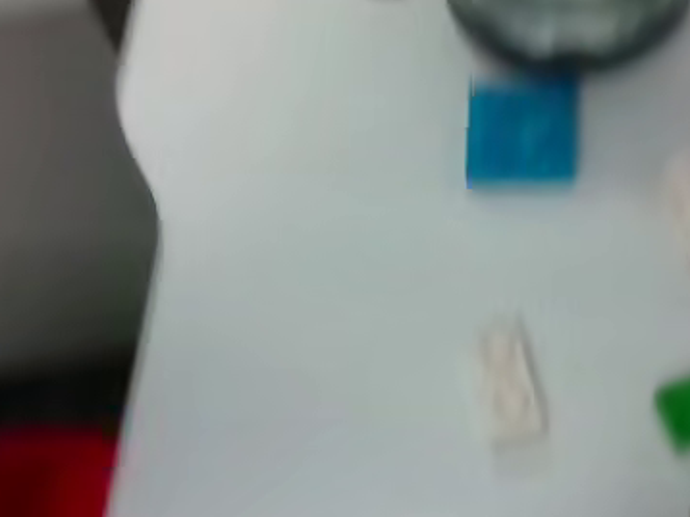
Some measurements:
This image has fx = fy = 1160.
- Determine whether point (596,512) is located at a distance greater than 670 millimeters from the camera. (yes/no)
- No
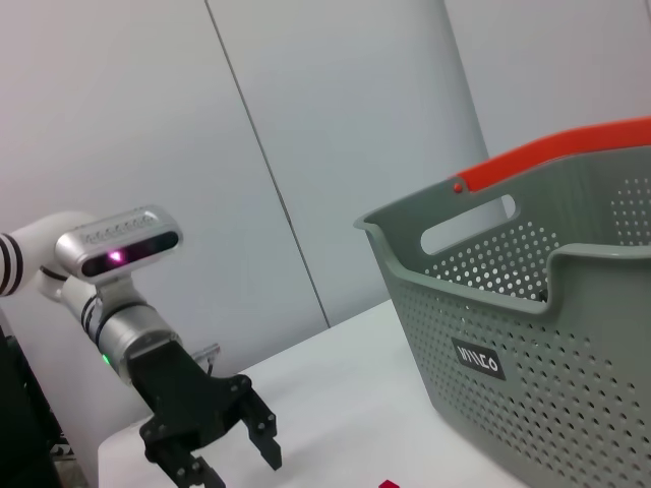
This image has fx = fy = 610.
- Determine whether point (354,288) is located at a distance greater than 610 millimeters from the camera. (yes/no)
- Yes
